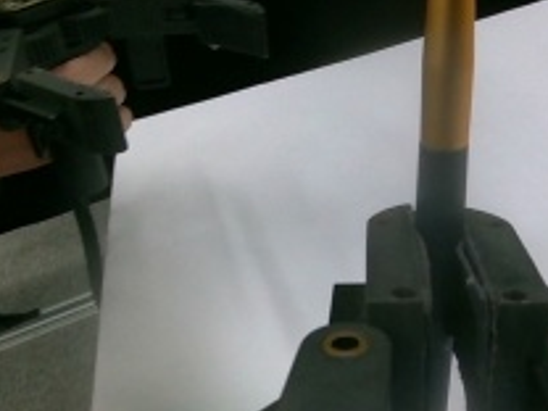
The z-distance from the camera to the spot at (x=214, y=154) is 0.464 meters.
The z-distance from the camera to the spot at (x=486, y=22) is 0.536 meters.
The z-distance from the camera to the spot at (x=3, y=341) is 1.466 meters.
